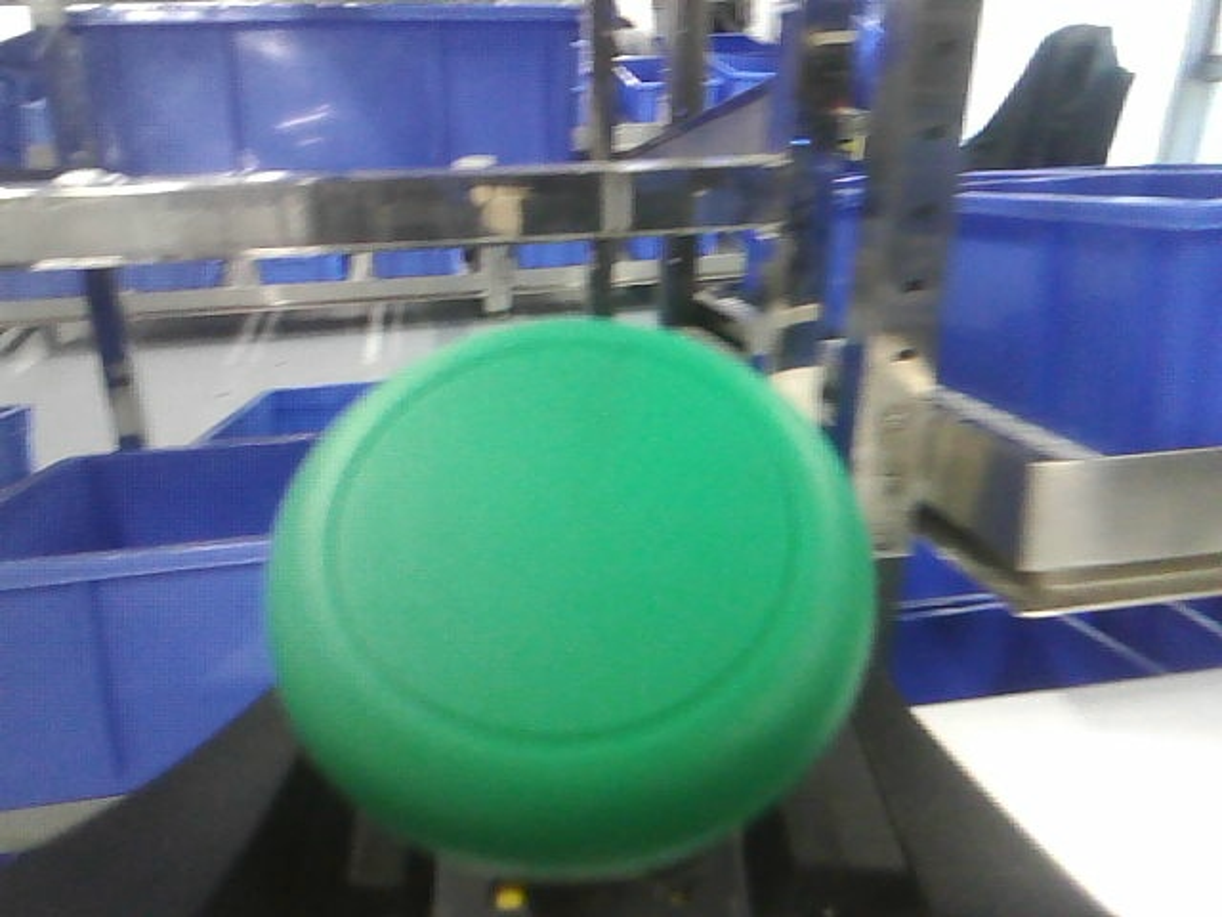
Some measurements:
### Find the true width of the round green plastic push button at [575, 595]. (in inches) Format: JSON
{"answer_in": 1.8}

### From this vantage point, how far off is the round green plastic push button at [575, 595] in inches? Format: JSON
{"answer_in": 2.8}

